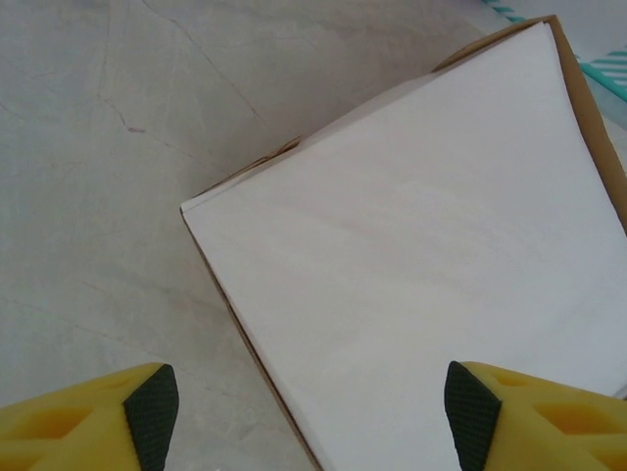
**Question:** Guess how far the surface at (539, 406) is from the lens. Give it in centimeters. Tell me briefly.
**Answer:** Depth: 6.7cm.

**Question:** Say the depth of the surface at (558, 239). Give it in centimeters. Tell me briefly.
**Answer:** Roughly 20.1cm from the viewpoint.

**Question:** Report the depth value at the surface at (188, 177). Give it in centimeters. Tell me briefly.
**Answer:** Roughly 20.8cm.

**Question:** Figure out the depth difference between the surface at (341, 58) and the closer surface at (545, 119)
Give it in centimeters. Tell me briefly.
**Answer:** Around 3.0cm, I think.

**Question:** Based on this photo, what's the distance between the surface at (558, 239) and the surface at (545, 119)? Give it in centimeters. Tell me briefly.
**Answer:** About 6.3cm apart.

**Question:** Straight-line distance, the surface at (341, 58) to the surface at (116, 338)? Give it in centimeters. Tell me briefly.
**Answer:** The distance is about 20.1cm.

